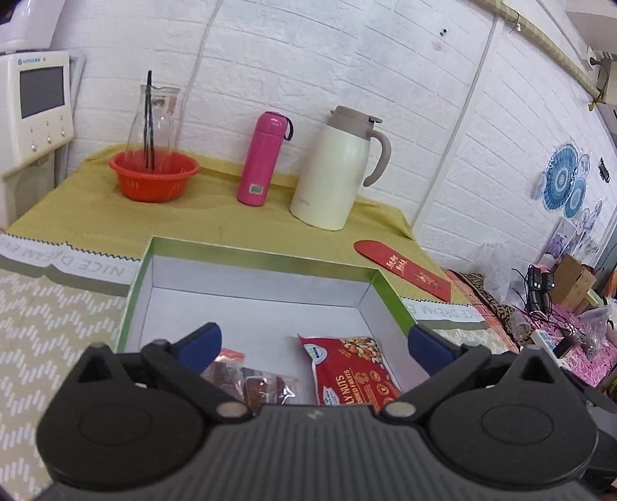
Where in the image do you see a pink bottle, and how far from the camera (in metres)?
(260,158), 0.549 metres

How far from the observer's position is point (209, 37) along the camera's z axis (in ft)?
1.44

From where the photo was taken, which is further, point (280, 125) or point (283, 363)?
point (280, 125)

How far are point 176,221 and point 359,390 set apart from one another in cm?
37.7

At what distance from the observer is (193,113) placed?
52.5 centimetres

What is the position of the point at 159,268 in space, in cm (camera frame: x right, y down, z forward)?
(-17.3, 1.3, 27.9)

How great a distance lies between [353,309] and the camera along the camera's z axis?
15.38 inches

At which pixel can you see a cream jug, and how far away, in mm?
[336,170], 560 mm

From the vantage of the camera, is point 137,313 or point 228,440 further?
point 137,313

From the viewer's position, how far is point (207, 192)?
1.860 feet

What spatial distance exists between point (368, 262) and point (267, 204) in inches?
10.30

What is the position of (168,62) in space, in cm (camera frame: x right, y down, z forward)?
(-31.7, -41.2, 44.5)

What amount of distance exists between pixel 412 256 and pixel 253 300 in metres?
0.44

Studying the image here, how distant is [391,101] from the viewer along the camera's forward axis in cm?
60.9

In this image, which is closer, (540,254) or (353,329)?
(353,329)

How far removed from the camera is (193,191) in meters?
0.55

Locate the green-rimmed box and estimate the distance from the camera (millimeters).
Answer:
(262, 258), 312 millimeters

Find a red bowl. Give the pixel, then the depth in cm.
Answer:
[154, 175], 40.9 cm

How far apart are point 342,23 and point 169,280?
0.62 m

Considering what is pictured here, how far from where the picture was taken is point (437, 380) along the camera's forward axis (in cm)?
7.0

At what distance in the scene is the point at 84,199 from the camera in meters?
0.38

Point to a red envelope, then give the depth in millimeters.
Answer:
(403, 270), 567 millimeters
